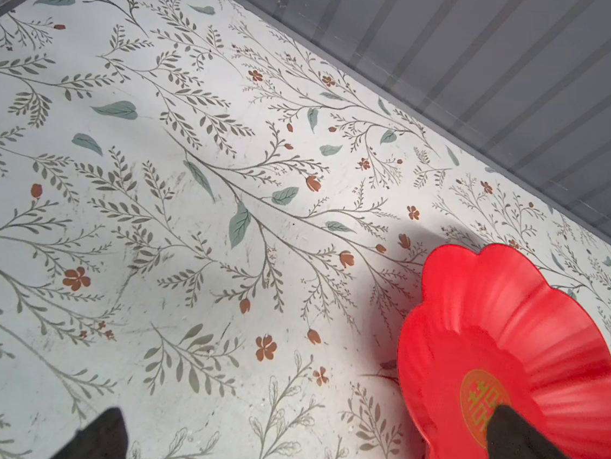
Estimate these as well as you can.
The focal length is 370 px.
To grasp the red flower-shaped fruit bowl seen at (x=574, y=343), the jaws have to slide right.
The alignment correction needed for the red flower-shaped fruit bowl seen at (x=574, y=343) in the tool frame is 25.5 cm right and 16.4 cm down.
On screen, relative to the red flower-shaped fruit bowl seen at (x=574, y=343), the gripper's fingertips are lower.
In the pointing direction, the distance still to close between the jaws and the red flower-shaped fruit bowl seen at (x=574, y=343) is 19.2 cm.
